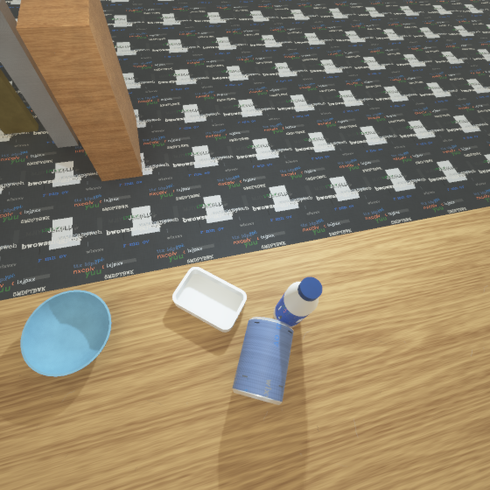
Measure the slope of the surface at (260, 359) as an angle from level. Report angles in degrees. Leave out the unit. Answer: 15
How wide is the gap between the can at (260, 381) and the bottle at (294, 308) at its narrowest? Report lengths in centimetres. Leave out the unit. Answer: 0.9
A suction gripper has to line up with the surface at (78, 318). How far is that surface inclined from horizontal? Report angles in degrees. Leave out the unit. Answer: 1
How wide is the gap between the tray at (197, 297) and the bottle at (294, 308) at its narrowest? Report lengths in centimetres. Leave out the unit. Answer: 5.3
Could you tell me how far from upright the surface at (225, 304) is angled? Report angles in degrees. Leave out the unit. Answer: 90
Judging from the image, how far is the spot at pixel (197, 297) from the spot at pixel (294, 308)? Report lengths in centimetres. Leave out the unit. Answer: 18.5
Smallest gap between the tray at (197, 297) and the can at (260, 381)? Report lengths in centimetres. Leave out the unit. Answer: 2.1
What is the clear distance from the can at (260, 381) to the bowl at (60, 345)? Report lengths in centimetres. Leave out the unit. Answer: 20.0
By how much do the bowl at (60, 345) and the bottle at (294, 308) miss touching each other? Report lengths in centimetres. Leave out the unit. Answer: 26.4
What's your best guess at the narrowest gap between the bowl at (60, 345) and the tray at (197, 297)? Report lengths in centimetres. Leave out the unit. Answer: 9.7
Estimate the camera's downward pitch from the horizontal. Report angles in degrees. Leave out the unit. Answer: 63
